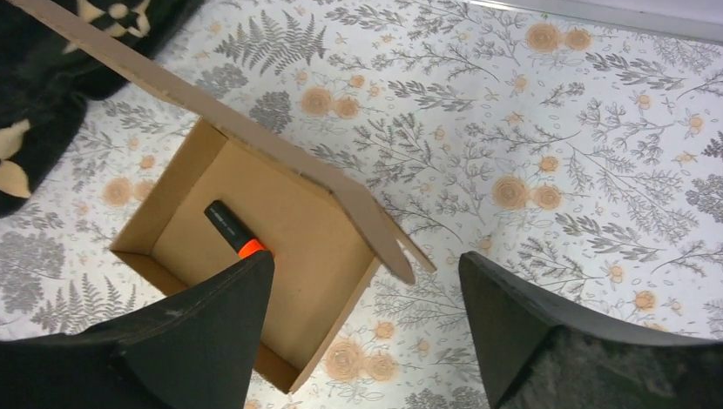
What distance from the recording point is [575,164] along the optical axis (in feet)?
1.388

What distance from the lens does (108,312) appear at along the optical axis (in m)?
0.466

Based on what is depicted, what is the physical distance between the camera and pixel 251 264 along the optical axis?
12.4cm

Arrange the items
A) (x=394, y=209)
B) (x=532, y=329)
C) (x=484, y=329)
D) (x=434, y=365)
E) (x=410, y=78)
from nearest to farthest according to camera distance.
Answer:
(x=532, y=329), (x=484, y=329), (x=434, y=365), (x=394, y=209), (x=410, y=78)

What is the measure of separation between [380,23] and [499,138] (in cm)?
22.0

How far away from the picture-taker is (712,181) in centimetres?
39.8

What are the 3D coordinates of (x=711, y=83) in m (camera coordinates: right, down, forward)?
(0.398, -0.139, 0.420)

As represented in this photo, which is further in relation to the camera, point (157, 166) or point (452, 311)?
point (157, 166)

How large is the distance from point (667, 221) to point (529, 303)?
0.424 m

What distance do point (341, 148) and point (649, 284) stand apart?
370 millimetres

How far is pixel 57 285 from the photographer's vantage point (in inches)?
19.02

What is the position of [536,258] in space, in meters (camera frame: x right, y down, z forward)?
(0.192, 0.059, 0.408)

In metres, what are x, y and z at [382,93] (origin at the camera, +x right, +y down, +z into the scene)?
(0.027, -0.140, 0.475)

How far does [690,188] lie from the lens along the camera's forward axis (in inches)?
15.75

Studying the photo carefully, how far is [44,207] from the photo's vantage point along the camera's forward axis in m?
0.510

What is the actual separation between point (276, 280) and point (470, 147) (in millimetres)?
277

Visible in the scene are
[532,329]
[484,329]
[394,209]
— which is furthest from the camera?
[394,209]

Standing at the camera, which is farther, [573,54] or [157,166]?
[157,166]

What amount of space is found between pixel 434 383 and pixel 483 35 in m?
0.419

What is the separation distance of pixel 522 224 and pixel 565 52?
22.1cm

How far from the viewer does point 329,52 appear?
1.634ft

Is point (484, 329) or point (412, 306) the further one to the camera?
point (412, 306)

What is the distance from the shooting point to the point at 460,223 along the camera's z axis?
0.428m
